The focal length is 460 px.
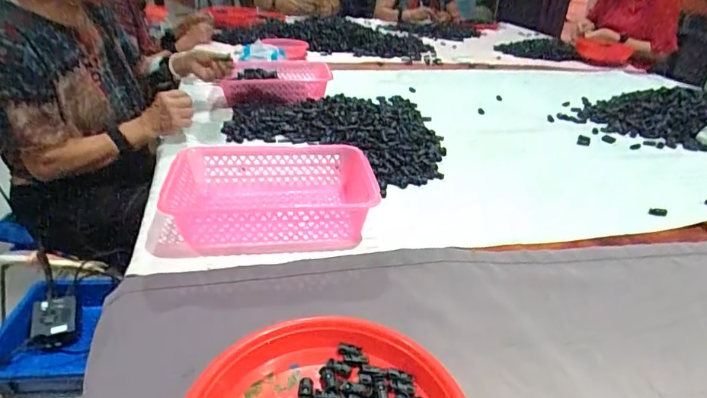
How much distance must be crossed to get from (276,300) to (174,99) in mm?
609

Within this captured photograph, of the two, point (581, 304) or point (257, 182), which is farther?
point (257, 182)

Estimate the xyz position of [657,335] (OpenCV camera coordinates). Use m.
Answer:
(0.369, 0.166, 0.565)

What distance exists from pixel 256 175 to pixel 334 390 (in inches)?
18.12

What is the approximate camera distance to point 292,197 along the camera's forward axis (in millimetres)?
826

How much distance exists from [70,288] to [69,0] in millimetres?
597

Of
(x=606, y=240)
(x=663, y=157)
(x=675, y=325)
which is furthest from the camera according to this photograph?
(x=663, y=157)

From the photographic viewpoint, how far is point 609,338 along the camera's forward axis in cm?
54.6

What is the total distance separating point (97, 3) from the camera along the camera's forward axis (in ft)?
3.10

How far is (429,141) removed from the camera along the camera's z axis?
1026 millimetres

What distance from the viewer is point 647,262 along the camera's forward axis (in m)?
0.70

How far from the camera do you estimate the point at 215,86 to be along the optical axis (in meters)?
1.31

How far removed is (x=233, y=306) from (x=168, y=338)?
79 mm

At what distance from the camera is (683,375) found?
20.32 inches

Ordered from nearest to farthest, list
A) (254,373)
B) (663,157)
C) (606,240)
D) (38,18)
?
(254,373), (606,240), (38,18), (663,157)

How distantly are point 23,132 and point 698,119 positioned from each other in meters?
1.53

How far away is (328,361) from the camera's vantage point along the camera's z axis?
489 millimetres

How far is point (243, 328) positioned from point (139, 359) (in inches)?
4.55

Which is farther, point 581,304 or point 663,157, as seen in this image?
point 663,157

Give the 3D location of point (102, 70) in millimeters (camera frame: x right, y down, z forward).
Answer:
(-520, -266, 962)

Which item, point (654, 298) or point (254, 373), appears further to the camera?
point (654, 298)

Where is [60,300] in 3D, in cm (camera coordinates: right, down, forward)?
(-57.8, 19.9, 91.7)

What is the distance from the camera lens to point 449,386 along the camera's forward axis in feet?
1.49
